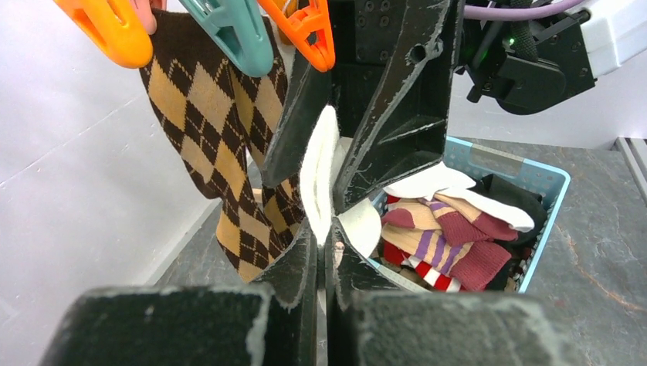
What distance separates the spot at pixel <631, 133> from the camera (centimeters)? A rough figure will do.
63
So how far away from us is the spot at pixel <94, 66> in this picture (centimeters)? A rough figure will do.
42
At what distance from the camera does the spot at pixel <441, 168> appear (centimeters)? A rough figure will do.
50
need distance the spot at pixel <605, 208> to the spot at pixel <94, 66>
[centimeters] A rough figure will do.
77
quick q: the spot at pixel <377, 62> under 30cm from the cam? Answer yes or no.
yes
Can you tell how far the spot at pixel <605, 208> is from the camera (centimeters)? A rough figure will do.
52
